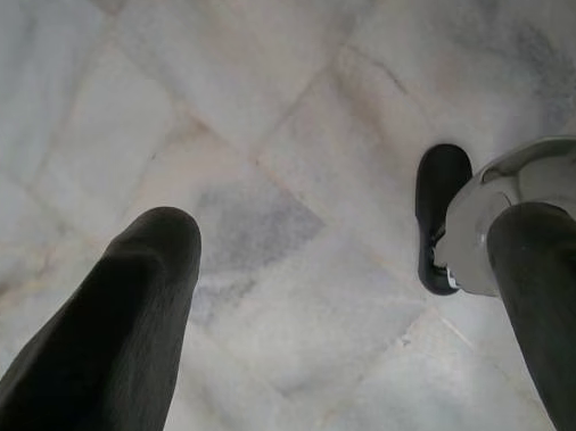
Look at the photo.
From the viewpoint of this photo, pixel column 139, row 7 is 61.5 centimetres away.
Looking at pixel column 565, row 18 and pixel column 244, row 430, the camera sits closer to pixel column 565, row 18.
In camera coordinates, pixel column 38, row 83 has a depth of 66.1 centimetres.
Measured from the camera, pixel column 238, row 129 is 61.5 centimetres away.
